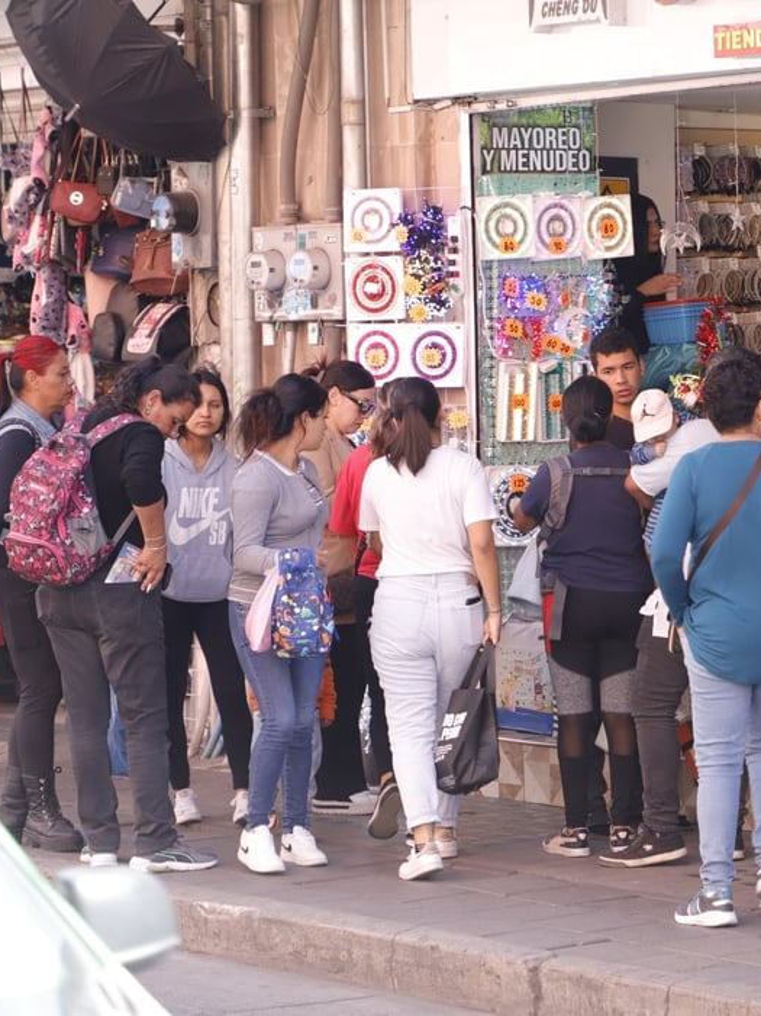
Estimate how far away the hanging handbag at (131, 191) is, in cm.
1239.8
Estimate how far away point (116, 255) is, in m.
12.891
